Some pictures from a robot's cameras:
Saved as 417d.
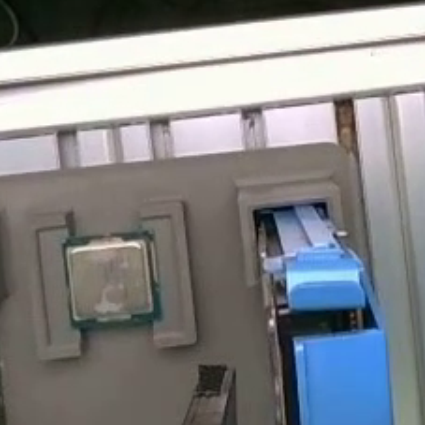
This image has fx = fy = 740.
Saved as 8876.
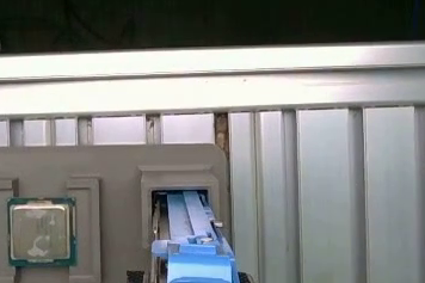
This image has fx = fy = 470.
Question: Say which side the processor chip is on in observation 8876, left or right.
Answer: left

